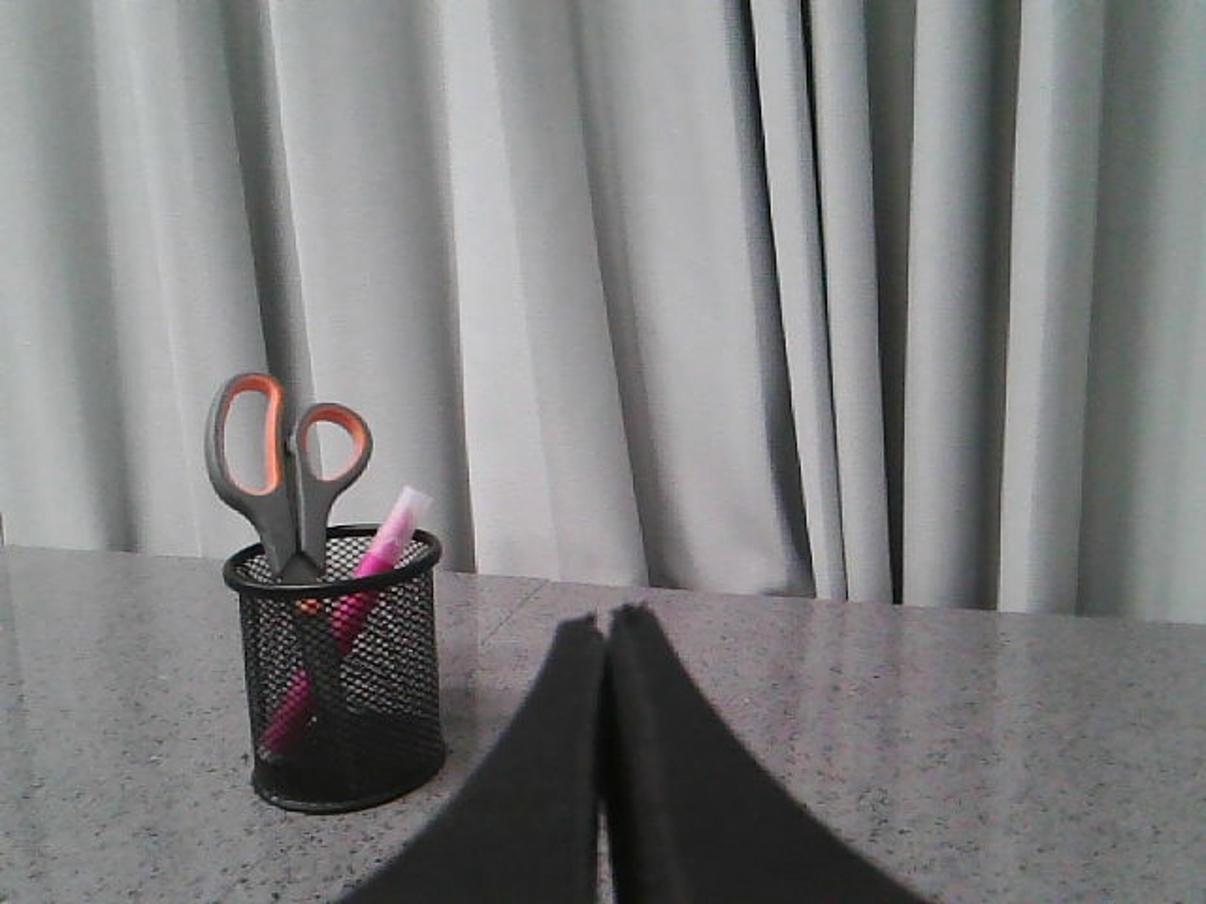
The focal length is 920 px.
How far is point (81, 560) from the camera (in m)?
0.727
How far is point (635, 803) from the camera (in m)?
0.074
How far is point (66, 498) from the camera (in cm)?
77.6
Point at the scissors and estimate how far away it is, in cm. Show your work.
Location: (287, 509)
Edge pixels: (206, 450), (331, 501)
Size in pixels = sqrt((331 - 206)^2 + (501 - 450)^2) = 135 px
True size ≈ 6.0 cm
Distance from the camera = focal length * true size / size in pixels = 920 * 6.0 / 135 = 40.9 cm
